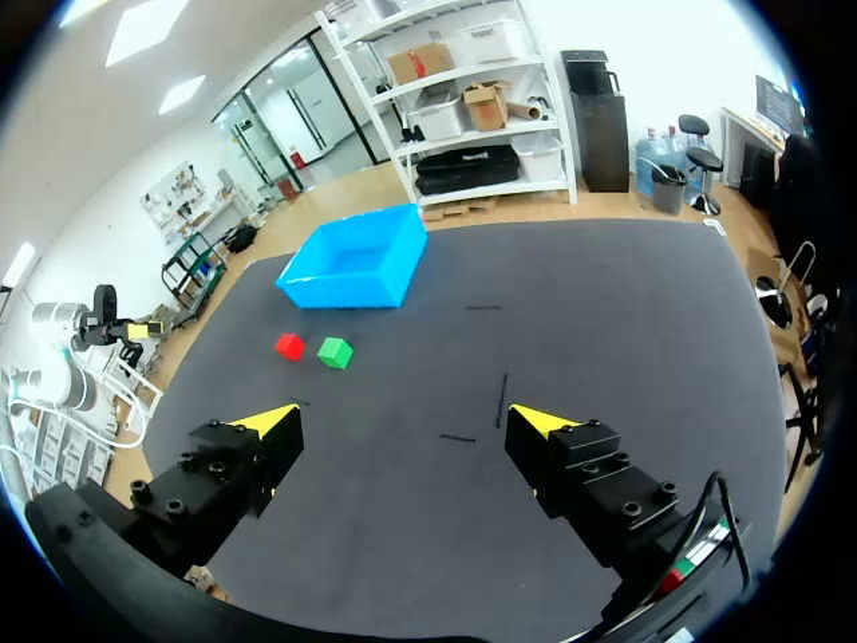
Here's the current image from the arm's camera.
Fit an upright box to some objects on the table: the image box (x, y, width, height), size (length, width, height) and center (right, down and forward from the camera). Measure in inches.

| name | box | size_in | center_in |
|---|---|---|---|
| green cube | [317, 338, 37, 32] | [1.4, 1.3, 1.1] | [-4.8, 1.8, 14.3] |

